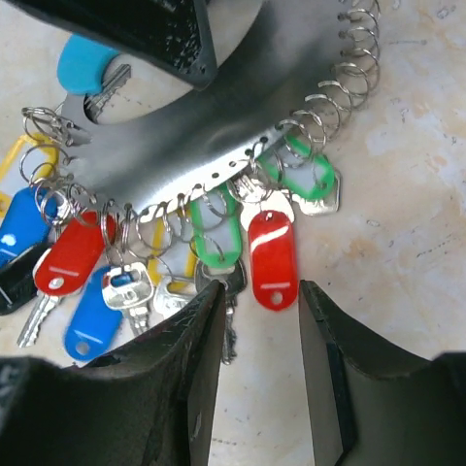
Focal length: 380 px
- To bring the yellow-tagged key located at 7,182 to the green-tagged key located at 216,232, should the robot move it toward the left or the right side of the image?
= right
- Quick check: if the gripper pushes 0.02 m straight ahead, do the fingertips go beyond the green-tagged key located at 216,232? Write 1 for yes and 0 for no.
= 0
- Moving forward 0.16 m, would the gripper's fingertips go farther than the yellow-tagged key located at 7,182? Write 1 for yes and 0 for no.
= 1
